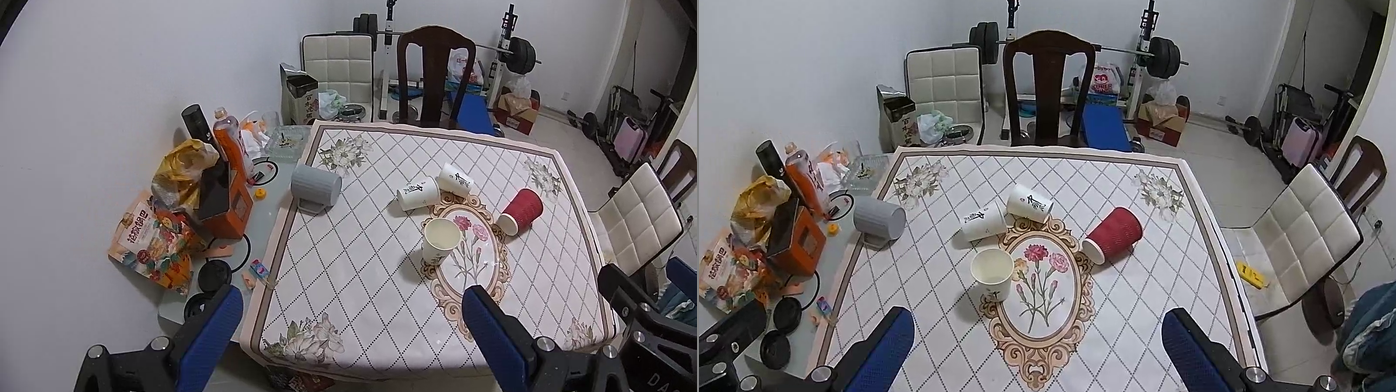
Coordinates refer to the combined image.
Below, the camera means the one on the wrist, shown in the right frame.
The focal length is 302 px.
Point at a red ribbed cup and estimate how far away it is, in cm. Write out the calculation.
Pixel: (1112, 234)
Opposite edges: (1090, 260), (1136, 217)
Apparent size = √((1136 - 1090)² + (260 - 217)²) = 63 px
Actual size ≈ 12.8 cm
Distance from the camera = focal length × actual size / apparent size = 302 × 12.8 / 63 = 61.4 cm
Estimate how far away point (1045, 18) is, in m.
1.924
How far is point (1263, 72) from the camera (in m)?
2.080
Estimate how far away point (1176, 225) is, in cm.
69.2
